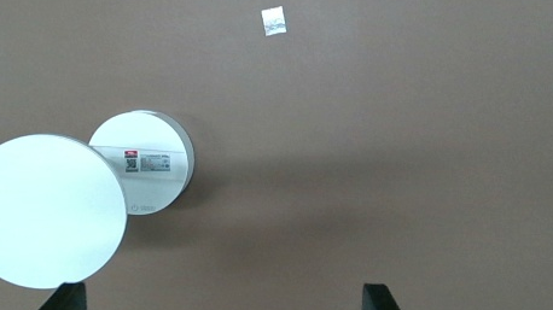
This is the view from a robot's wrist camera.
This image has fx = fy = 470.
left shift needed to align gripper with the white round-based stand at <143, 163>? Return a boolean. true
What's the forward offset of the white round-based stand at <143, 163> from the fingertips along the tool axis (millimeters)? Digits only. 366
